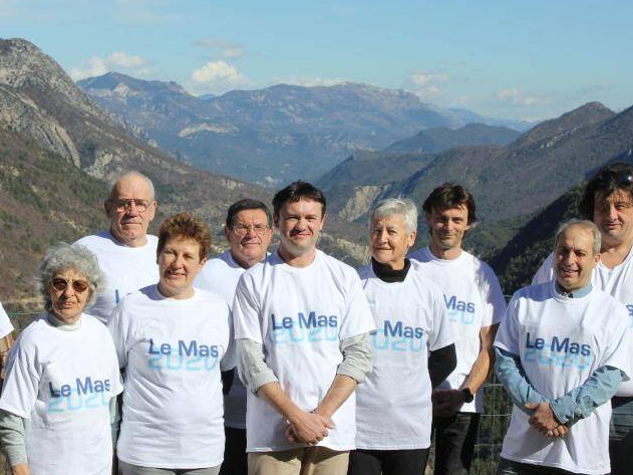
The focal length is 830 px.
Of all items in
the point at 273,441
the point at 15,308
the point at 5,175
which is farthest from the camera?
the point at 5,175

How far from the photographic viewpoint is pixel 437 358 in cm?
422

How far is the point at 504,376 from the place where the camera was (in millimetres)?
3940

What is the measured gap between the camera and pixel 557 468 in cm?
386

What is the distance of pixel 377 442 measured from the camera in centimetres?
399

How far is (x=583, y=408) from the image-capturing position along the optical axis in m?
3.77

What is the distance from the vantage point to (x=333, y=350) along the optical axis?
3804 mm

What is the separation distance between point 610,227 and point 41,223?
2644 inches

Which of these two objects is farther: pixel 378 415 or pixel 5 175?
pixel 5 175

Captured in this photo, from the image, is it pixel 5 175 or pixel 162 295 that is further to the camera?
pixel 5 175

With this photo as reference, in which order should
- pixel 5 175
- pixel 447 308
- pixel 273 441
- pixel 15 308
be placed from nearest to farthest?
pixel 273 441 < pixel 447 308 < pixel 15 308 < pixel 5 175

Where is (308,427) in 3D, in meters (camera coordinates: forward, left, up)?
(3.62, 0.04, -0.83)

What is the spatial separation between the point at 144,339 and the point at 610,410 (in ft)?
7.16

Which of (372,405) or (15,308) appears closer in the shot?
(372,405)

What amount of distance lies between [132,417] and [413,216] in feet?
5.49

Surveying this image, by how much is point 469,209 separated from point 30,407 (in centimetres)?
247

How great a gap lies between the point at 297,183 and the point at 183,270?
2.19 ft

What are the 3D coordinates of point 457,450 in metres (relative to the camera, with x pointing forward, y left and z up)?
(4.41, -0.74, -1.12)

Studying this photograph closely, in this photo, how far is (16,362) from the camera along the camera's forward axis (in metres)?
3.34

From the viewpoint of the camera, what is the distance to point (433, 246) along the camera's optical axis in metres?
4.53

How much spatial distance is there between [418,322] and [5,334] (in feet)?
6.57

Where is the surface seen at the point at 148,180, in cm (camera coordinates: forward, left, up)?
(455, 93, 32)

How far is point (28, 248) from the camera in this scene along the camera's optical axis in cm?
5631
